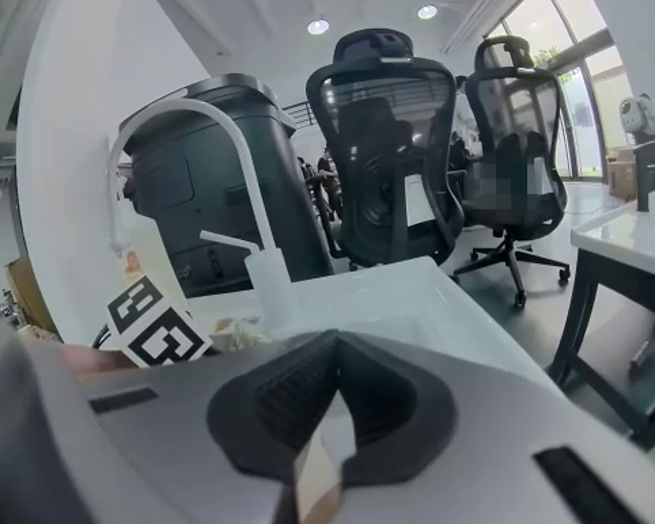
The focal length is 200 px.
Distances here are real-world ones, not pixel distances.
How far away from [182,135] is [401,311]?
2.186 ft

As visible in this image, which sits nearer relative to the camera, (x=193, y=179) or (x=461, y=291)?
(x=461, y=291)

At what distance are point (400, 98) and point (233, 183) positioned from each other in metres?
0.56

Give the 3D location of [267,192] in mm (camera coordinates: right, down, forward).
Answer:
(-163, -183, 518)

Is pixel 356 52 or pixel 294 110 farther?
pixel 294 110

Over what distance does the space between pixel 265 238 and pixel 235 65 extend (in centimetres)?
583.2

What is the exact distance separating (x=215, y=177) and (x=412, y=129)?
60.9 cm

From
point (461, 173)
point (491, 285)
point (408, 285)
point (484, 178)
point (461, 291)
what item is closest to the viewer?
point (461, 291)

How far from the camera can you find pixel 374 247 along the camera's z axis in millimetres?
661

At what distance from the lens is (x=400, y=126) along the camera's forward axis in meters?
0.54

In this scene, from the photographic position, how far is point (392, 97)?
48.3 centimetres

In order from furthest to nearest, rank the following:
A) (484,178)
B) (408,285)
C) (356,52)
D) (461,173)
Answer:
(461,173) → (484,178) → (356,52) → (408,285)

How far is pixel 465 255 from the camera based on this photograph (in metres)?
1.32

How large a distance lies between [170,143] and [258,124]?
25.9 cm

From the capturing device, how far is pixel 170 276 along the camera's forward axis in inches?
14.26

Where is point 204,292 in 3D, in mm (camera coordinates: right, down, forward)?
(-358, 95, 564)

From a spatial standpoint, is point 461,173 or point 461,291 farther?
point 461,173

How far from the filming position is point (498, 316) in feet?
2.42

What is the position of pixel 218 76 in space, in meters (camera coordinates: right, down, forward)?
(-0.289, -0.450, 0.362)

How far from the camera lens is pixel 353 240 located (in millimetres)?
677

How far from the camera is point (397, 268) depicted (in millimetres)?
346

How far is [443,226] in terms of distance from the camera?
0.61 m

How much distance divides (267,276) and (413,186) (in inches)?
20.43
